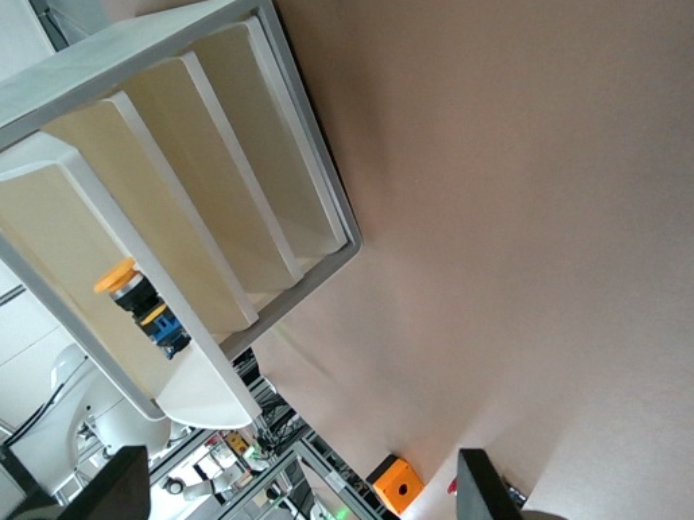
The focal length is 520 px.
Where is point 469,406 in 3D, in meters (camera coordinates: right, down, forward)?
(0.151, 0.181, 0.640)

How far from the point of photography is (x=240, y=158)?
47.2 cm

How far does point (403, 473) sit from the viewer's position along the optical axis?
988 mm

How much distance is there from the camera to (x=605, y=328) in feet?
1.259

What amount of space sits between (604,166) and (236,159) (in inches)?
11.90

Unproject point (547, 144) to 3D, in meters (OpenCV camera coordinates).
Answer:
(0.124, -0.071, 0.328)

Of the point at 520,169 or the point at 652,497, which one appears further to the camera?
the point at 652,497

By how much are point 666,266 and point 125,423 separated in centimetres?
67.9

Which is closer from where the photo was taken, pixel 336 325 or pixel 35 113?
pixel 35 113

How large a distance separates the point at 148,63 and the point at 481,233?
0.289 metres

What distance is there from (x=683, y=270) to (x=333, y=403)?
945 mm

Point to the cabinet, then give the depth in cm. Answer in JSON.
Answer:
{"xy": [290, 178], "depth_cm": 56.3}

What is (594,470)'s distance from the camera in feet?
1.676

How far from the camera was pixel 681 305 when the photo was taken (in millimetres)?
323

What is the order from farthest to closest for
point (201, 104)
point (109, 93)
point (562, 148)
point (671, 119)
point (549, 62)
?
point (201, 104) > point (109, 93) > point (562, 148) > point (549, 62) > point (671, 119)

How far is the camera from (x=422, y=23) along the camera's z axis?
1.134 feet

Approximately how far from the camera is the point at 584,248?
355 mm

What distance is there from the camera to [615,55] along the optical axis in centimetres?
26.7
